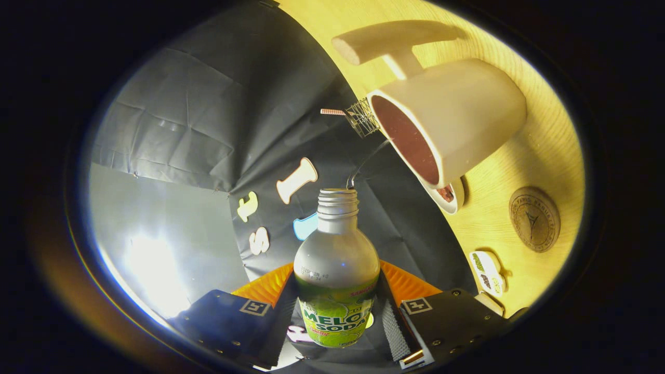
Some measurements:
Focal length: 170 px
<question>Is the bottle at column 336, row 270 nearer to the camera than the point at column 345, row 155, or the other way round?</question>
<answer>The bottle at column 336, row 270, by the look of it.</answer>
<question>Is the point at column 270, row 72 nearer to the camera than the point at column 439, row 296, or the other way round?</question>
<answer>The point at column 439, row 296, by the look of it.</answer>
<question>Is the point at column 247, row 214 nearer to the camera than the point at column 337, row 210, or the other way round?</question>
<answer>The point at column 337, row 210, by the look of it.</answer>
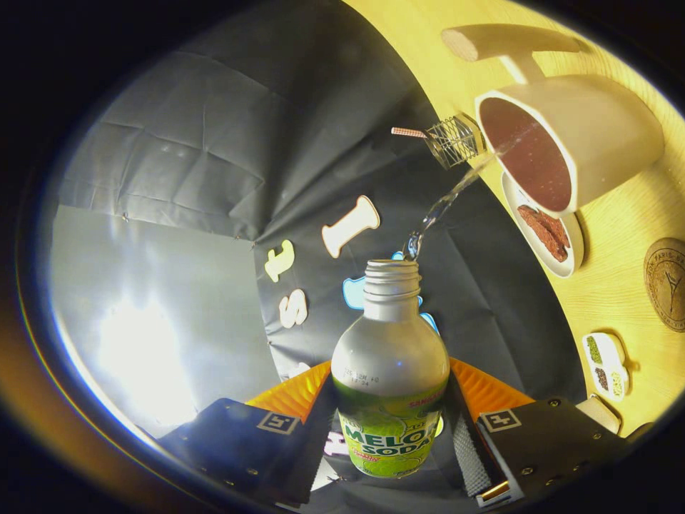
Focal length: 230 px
<question>Is the point at column 309, row 390 nearer to the camera than the small white dish at column 575, row 248, or the other way round?</question>
<answer>The point at column 309, row 390, by the look of it.</answer>
<question>Is the point at column 346, row 174 nearer to the camera than the bottle at column 390, row 371, or the other way round?</question>
<answer>The bottle at column 390, row 371, by the look of it.</answer>
<question>Is the point at column 269, row 247 nearer to the camera than the point at column 394, row 265, or the other way round?</question>
<answer>The point at column 394, row 265, by the look of it.</answer>
